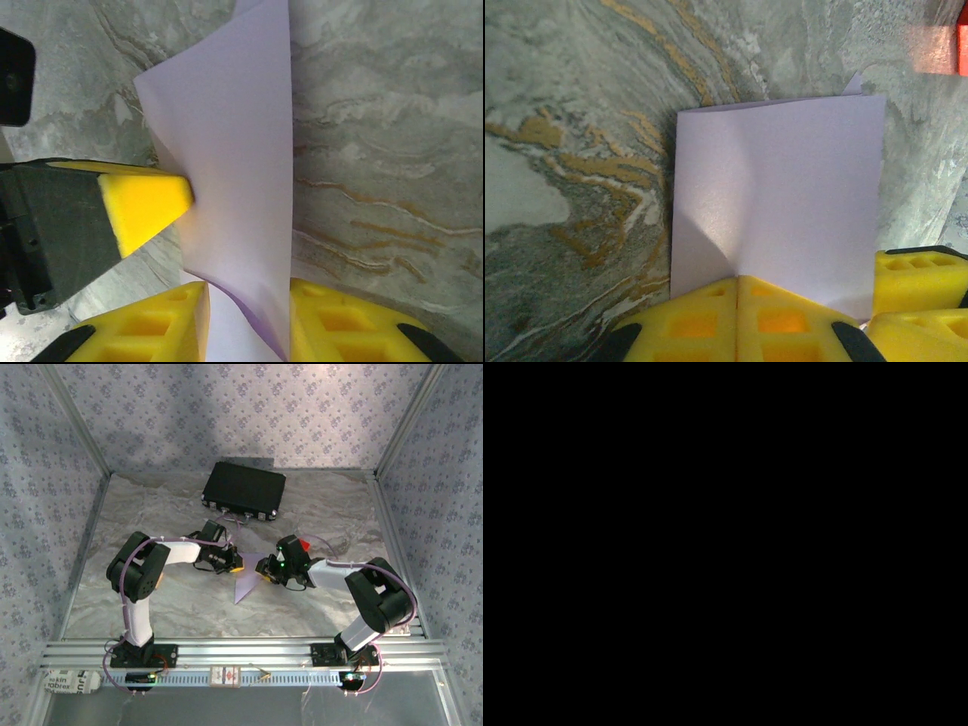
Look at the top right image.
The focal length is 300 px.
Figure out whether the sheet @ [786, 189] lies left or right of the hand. That's right.
